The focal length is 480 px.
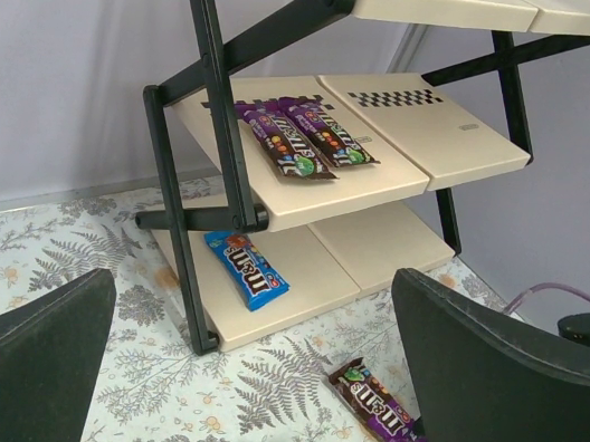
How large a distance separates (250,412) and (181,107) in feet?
1.155

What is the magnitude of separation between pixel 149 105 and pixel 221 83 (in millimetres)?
158

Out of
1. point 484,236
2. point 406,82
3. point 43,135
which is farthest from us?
point 484,236

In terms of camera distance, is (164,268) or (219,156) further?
(164,268)

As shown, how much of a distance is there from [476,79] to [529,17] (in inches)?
17.23

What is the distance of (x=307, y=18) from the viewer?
330mm

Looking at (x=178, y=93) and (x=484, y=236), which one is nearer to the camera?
(x=178, y=93)

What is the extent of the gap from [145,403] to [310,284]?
269 millimetres

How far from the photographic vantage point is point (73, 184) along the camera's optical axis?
69.6 centimetres

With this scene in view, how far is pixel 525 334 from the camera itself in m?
0.093

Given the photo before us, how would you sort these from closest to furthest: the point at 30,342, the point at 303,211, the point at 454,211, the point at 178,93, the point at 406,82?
1. the point at 30,342
2. the point at 303,211
3. the point at 178,93
4. the point at 406,82
5. the point at 454,211

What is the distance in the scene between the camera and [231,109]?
0.425m

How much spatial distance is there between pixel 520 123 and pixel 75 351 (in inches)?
29.35

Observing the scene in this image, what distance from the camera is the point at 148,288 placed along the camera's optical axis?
611 millimetres

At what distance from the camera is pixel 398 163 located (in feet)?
1.874

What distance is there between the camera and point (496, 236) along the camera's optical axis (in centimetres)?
89.7

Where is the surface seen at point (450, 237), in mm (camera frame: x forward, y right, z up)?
(857, 270, -28)

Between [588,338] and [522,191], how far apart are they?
0.428 m

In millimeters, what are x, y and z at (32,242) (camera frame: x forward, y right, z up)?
(603, -342, -28)

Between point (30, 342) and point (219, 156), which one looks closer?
point (30, 342)

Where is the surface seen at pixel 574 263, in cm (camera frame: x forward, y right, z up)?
(80.7, 45.2, -6.9)

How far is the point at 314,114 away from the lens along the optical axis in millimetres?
567

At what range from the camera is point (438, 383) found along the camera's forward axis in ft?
0.379
